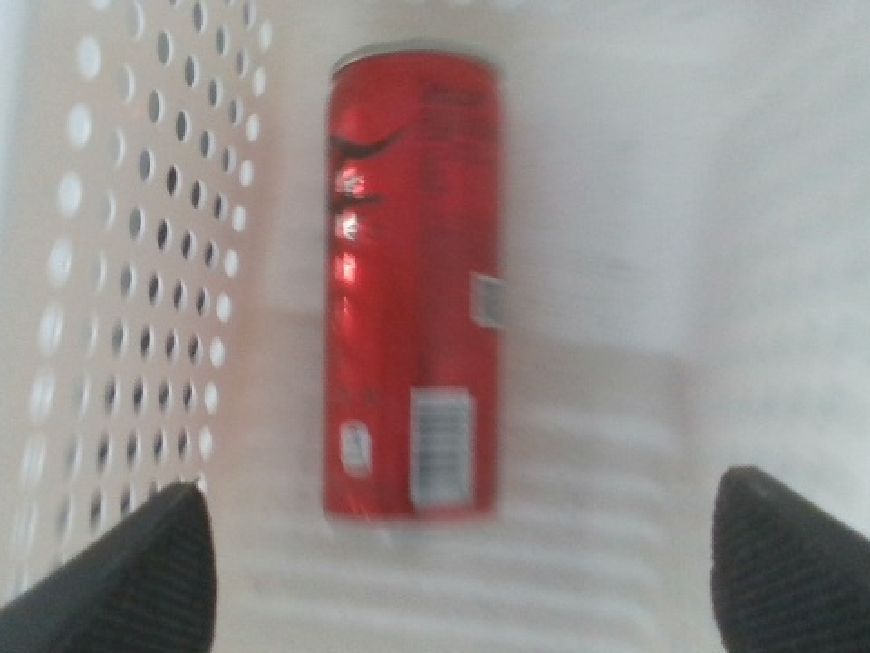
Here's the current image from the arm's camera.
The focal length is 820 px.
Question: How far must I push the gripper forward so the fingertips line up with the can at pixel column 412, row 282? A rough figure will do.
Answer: 0.12 m.

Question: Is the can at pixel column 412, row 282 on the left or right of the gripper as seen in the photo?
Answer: Left.

